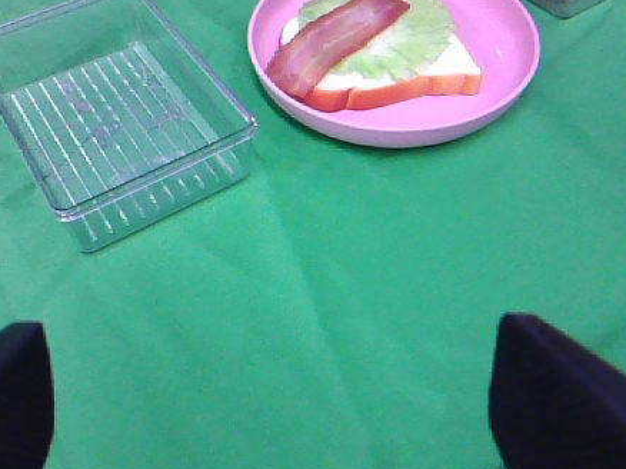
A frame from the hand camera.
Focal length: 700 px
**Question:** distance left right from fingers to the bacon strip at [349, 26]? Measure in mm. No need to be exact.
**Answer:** 66 mm right

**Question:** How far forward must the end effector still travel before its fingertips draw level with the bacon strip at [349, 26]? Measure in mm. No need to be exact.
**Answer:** 427 mm

